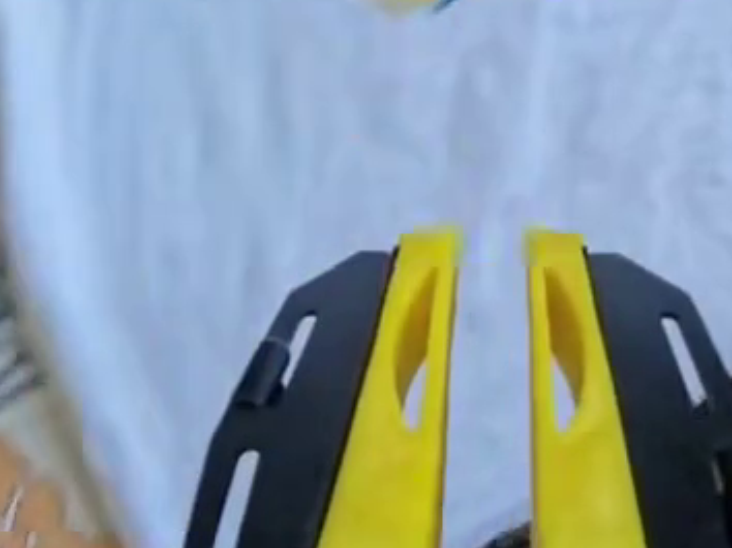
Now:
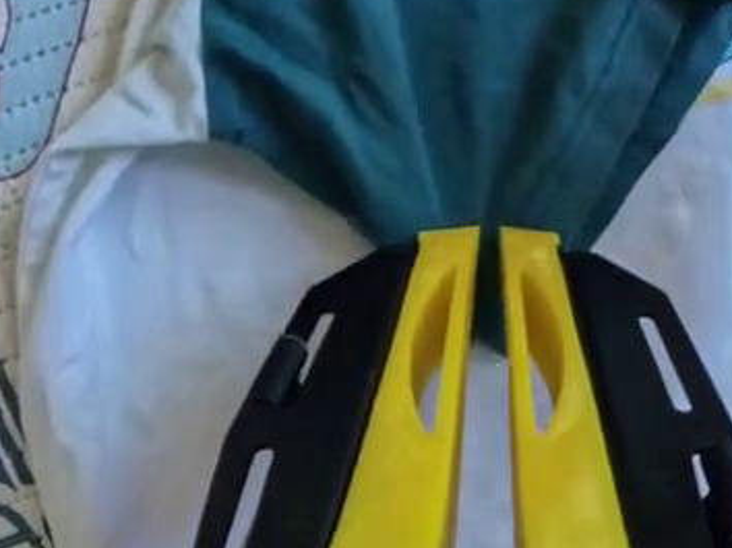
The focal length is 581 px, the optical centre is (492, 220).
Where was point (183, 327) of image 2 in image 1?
[87, 184]
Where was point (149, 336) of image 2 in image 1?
[66, 192]
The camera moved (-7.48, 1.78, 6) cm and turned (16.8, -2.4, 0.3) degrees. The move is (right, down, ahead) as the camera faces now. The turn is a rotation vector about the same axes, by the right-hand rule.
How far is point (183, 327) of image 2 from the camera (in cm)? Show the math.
In image 1: (87, 184)
Lens distortion: too large to triangulate
Estimated depth ≈ 16.6 cm
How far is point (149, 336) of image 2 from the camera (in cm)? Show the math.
In image 1: (66, 192)
Lens distortion: too large to triangulate
Estimated depth ≈ 16.2 cm
